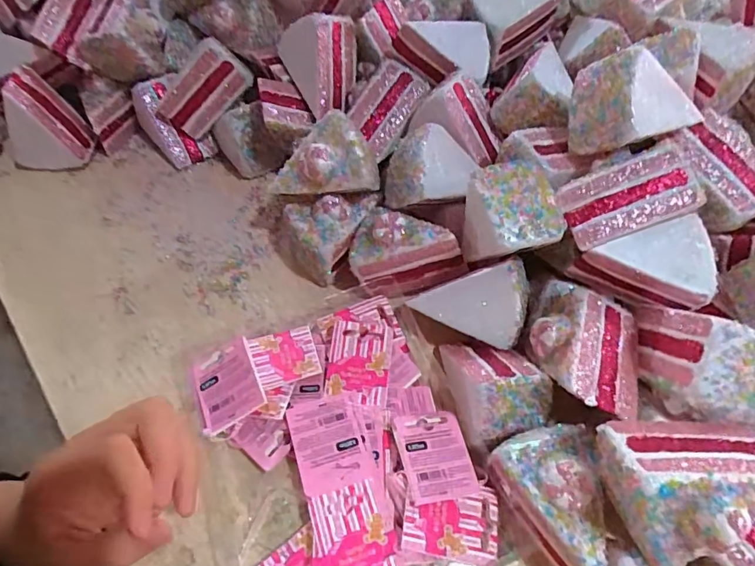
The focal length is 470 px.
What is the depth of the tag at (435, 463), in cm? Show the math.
Opposite edges: (424, 415), (447, 500)
Real size ≈ 5.8 cm
Apparent size = √((447 - 424)² + (500 - 415)²) = 88 px
Distance from the camera = focal length · real size / apparent size = 470 · 5.8 / 88 = 31.0 cm
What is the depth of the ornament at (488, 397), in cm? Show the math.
Opposite edges: (447, 386), (552, 386)
Real size ≈ 7.3 cm
Apparent size = 552 - 447 = 105 px
Distance from the camera = focal length · real size / apparent size = 470 · 7.3 / 105 = 32.7 cm
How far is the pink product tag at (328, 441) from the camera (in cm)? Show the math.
Opposite edges: (321, 398), (342, 488)
Real size ≈ 6.1 cm
Apparent size = √((342 - 321)² + (488 - 398)²) = 92 px
Distance from the camera = focal length · real size / apparent size = 470 · 6.1 / 92 = 31.2 cm
